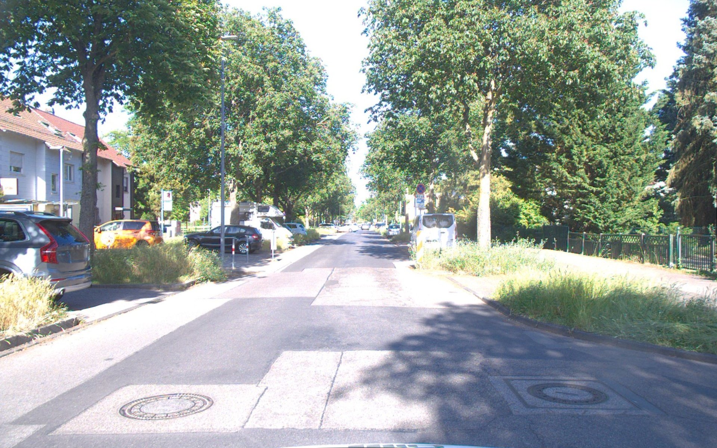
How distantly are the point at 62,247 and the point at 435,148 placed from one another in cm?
2726

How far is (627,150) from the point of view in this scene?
25.1 meters

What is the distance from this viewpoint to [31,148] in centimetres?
3881

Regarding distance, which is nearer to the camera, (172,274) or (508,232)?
(172,274)

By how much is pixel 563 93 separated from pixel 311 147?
18485 millimetres

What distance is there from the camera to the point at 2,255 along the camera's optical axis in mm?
10248

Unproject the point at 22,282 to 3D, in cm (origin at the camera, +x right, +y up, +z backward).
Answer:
(-557, -95, -981)

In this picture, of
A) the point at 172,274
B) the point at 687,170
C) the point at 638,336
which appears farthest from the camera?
the point at 687,170

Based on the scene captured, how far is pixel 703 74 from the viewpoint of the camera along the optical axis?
29694 mm

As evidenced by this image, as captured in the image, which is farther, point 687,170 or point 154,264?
point 687,170

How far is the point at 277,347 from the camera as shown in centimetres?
760

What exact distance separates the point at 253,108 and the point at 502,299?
23.4 meters

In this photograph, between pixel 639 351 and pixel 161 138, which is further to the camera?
pixel 161 138

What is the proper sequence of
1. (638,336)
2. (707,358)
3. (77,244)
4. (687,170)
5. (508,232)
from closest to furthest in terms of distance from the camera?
(707,358), (638,336), (77,244), (687,170), (508,232)

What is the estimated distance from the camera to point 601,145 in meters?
25.7

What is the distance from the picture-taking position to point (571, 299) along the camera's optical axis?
9.74 meters

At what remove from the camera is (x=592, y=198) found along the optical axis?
25.8 metres

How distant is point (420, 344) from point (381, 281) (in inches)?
348

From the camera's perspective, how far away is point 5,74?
15.6 metres

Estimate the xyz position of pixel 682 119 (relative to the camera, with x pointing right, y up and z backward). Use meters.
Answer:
(16.67, 5.04, -31.60)

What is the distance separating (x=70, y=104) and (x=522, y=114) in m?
18.7

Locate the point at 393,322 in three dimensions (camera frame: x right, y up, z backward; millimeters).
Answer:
(464, -1539, -9497)

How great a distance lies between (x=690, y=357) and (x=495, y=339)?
238cm
